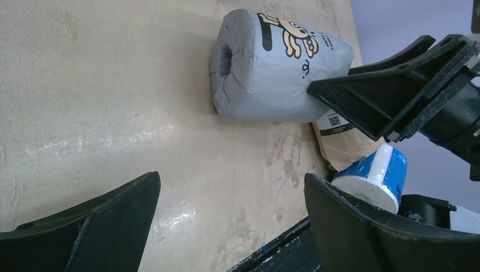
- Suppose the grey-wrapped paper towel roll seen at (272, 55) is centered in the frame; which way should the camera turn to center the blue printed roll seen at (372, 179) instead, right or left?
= right
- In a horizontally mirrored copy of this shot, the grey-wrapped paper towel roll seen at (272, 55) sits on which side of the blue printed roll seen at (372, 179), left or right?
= right
